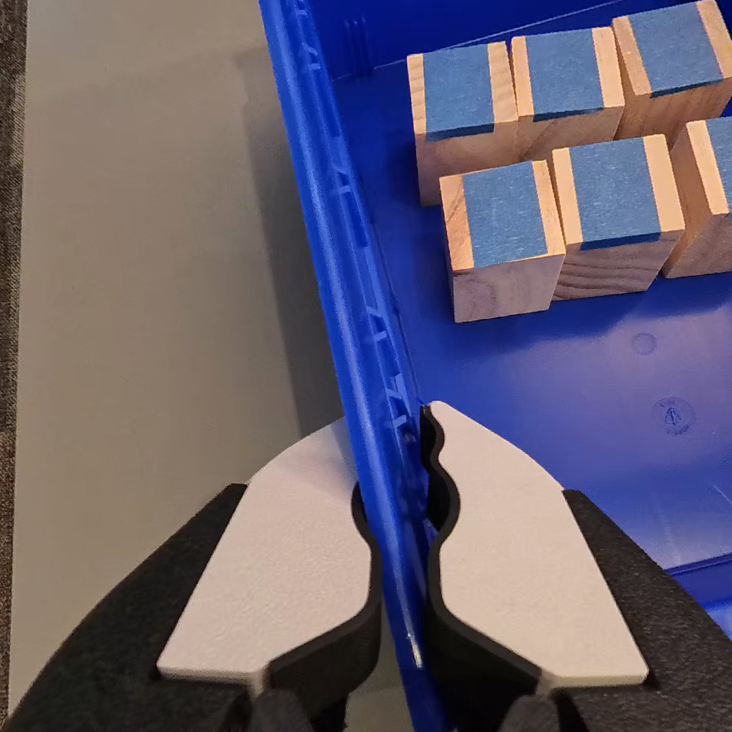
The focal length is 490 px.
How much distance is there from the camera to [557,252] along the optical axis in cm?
16.7

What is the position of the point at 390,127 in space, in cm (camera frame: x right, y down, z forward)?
(1.4, -10.9, 25.1)

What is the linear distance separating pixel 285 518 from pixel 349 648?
1.08 inches

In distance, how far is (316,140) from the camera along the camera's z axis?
0.458 ft

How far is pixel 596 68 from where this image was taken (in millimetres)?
193

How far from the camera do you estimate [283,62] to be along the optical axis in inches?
5.11

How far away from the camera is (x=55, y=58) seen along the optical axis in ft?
1.037

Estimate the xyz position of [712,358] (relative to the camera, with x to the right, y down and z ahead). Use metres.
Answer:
(0.135, -0.002, 0.181)

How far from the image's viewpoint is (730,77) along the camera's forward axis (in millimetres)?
180

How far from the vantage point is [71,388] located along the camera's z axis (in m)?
0.232

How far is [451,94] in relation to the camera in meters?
0.201

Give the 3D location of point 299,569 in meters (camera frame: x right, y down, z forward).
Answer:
(-0.010, 0.033, 0.075)

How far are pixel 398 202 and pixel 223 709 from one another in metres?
0.213

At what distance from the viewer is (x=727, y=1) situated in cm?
23.1
